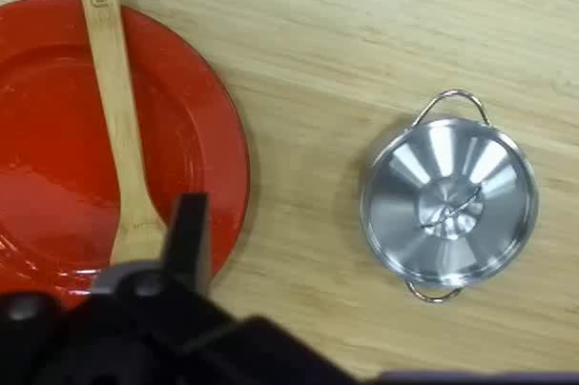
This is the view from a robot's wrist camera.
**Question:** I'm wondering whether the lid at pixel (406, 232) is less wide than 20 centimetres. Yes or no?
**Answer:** yes

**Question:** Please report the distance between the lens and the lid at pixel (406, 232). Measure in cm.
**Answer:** 48.4 centimetres

